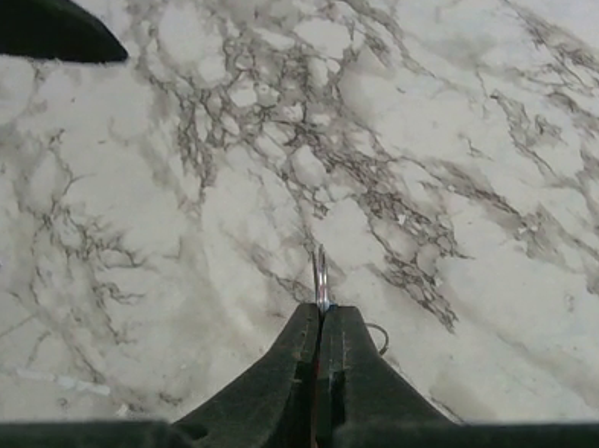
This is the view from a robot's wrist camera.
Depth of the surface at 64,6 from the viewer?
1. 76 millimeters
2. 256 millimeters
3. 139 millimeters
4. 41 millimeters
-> 3. 139 millimeters
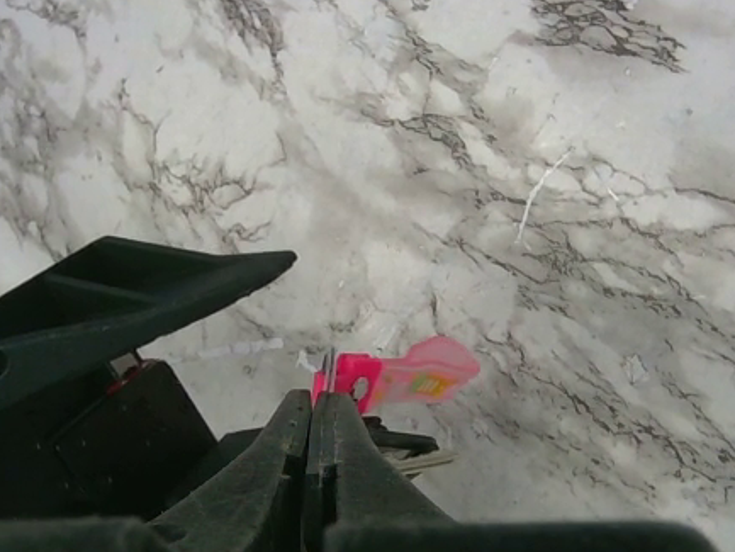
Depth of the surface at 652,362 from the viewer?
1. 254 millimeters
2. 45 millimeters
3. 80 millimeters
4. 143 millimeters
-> 1. 254 millimeters
